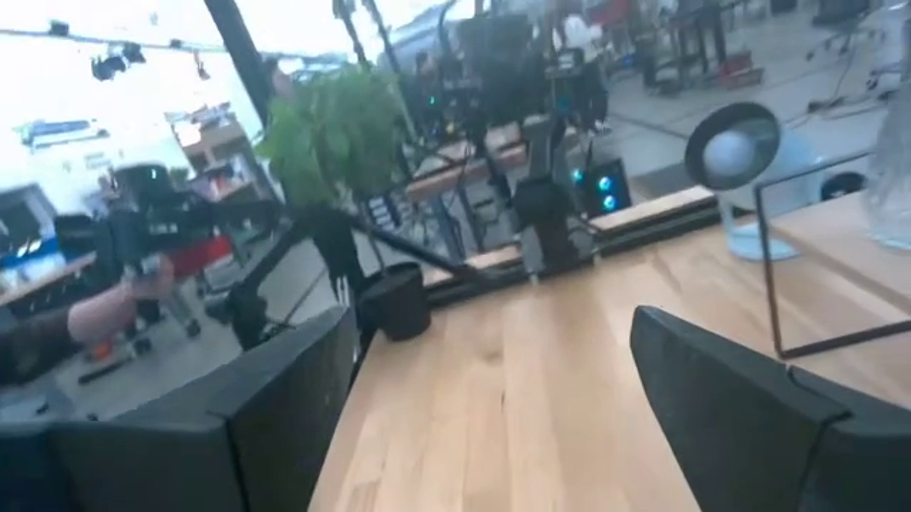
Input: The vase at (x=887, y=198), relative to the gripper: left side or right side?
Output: right
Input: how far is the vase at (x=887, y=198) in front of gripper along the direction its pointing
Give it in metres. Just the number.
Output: 0.197
